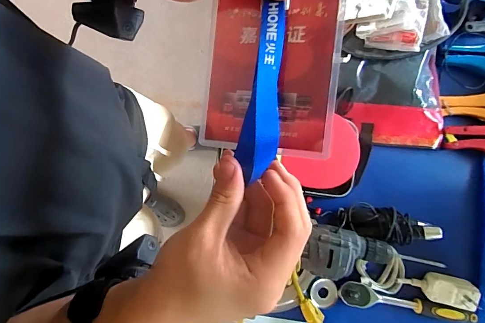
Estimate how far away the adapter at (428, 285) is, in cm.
57.8
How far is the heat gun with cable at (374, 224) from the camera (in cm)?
58.1
